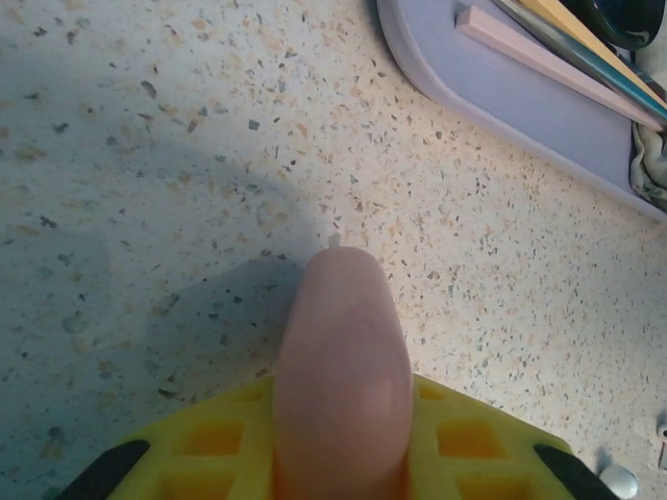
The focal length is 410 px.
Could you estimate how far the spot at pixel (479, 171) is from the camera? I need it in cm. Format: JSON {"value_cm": 16.3}
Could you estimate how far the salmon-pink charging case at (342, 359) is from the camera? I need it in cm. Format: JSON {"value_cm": 5.7}
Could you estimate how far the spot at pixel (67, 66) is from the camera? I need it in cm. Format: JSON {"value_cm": 8.2}
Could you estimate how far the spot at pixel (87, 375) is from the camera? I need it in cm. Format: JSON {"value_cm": 8.1}
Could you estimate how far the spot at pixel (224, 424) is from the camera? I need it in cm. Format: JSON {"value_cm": 6.7}
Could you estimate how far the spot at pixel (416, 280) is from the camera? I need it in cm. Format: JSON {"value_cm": 13.8}
